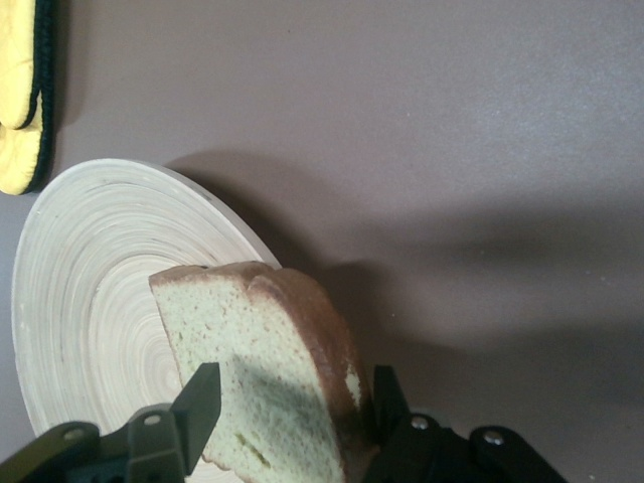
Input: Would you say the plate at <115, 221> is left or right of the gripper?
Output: Should be left.
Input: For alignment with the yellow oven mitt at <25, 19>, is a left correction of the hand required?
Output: Yes.
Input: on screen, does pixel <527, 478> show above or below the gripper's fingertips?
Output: Pixel <527, 478> appears below the gripper's fingertips in the frame.
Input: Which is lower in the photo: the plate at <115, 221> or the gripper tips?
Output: The gripper tips are lower in the photo.
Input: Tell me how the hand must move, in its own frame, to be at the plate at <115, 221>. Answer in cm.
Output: Go 12.0 cm left, 6.3 cm up and 8.9 cm forward.
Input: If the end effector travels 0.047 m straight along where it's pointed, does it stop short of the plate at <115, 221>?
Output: Yes.
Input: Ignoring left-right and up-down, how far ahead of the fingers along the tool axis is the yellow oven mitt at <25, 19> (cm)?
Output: About 12.2 cm.
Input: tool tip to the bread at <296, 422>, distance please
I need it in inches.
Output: About 0.7 in.
